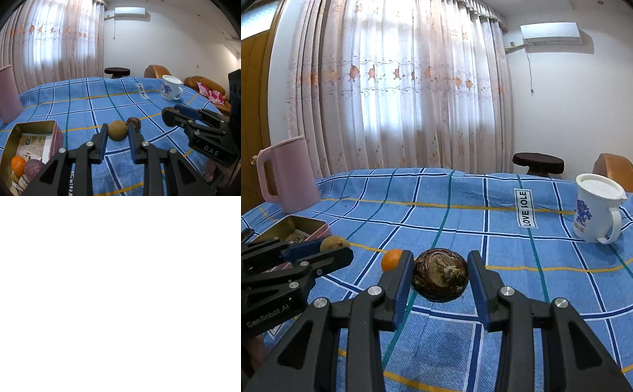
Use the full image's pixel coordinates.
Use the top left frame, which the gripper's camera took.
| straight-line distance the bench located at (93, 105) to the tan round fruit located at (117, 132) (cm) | 22.4 |
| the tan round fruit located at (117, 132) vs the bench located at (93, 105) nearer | tan round fruit |
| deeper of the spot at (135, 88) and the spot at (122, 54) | spot at (122, 54) |
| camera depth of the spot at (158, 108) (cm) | 31.4 |
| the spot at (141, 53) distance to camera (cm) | 213.1 |
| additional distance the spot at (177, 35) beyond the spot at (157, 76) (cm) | 41.4 |
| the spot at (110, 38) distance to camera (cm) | 205.3 |
